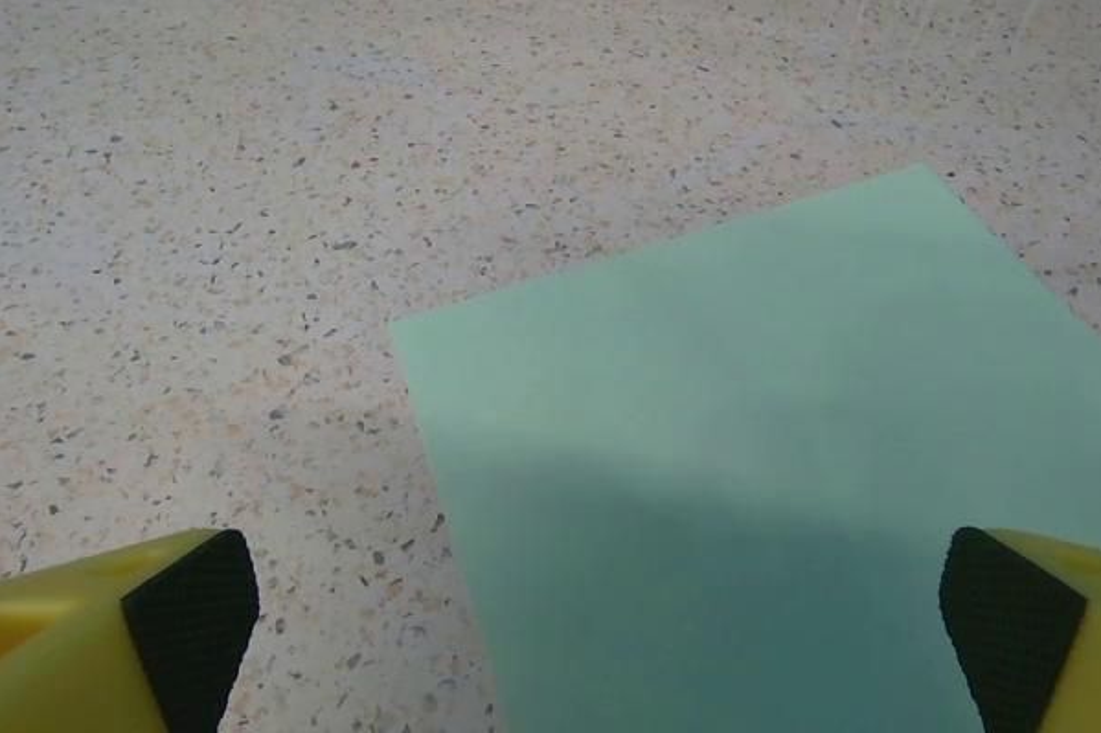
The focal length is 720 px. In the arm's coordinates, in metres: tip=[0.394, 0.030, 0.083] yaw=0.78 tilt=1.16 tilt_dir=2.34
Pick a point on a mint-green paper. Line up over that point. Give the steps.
Mint-green paper: pixel (714, 447)
Going straight down, the gripper lands at: (589, 693)
Gap right in the picture ≈ 0.033 m
Gap up in the picture ≈ 0.057 m
Picture right, in the arm's axes = (cos(yaw), sin(yaw)) = (cos(0.78), sin(0.78)) = (0.711, 0.703)
Picture up, in the arm's axes = (-sin(yaw), cos(yaw)) = (-0.703, 0.711)
Move = gap right × picture right + gap up × picture up = 0.033 × (0.711, 0.703) + 0.057 × (-0.703, 0.711) = (-0.017, 0.064) m
Target = tip + move = (0.394, 0.030) + (-0.017, 0.064) = (0.377, 0.094) m
Distance to move = √((-0.017)² + 0.064²) = 0.066 m
Already lined up (within 0.02 m)? 0.066 ≥ 0.02, so no
